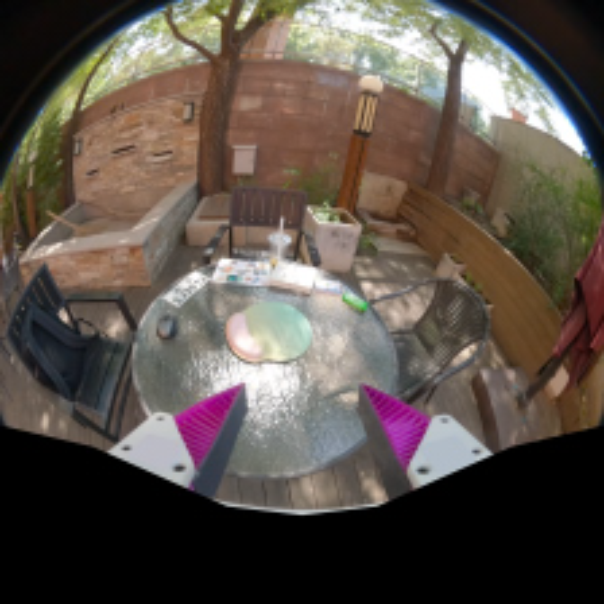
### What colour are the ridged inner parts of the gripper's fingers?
They are bright magenta.

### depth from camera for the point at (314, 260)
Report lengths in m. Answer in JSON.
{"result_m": 1.17}

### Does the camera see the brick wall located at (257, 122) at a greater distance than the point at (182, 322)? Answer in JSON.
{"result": true}

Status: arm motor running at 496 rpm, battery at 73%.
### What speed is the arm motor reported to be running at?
The arm motor is running at 496 rpm.

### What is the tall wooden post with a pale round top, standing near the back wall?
A garden lamp post

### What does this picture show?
It shows an outdoor patio with a round glass table, several chairs, trees and walls around it, seen from a camera above a gripper.

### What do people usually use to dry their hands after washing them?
A towel

